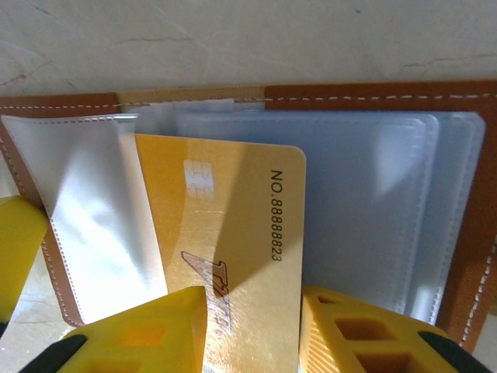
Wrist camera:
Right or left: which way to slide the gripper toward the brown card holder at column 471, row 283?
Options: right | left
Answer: right
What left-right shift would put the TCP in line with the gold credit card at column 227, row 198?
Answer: left: 0.6 cm
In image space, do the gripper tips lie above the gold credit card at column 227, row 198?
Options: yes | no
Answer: no
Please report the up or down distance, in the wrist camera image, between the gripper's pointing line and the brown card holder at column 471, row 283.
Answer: up: 1.4 cm
